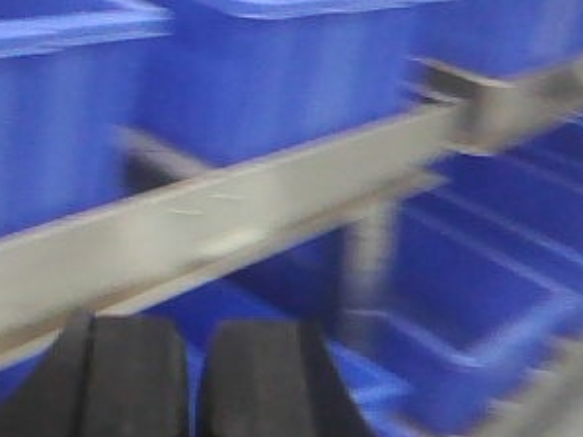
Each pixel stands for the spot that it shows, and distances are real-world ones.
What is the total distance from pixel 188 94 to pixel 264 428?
756 millimetres

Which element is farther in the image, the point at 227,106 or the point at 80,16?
the point at 227,106

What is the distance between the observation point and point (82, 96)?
66.1 centimetres

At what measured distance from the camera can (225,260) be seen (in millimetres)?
845

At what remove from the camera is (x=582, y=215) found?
2.09 meters

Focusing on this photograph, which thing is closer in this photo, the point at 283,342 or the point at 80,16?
the point at 283,342

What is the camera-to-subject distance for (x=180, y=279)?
80.0 cm

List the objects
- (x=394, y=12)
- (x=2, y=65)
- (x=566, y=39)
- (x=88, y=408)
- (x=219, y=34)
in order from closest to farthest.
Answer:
(x=88, y=408), (x=2, y=65), (x=219, y=34), (x=394, y=12), (x=566, y=39)

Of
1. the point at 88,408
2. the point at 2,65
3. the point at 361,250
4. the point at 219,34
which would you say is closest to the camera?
the point at 88,408

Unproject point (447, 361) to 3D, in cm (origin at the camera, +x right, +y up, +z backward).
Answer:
(21.1, -19.6, -139.6)

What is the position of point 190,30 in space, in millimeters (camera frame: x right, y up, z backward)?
(-86, 161, -818)

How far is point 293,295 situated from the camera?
4.552ft

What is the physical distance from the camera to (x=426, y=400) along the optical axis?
144.2cm

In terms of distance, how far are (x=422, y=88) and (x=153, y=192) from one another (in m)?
0.59

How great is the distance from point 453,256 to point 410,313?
124 mm

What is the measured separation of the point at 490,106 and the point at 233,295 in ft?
1.34

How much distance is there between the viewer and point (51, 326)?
69.6cm

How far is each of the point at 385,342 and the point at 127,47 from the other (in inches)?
34.35

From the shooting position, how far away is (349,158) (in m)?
0.97

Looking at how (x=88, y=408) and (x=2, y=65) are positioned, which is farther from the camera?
(x=2, y=65)

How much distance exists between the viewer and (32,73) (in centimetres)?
61.4

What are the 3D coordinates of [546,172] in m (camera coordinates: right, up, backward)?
(0.536, 0.100, -2.156)

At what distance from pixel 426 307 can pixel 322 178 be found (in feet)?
2.90
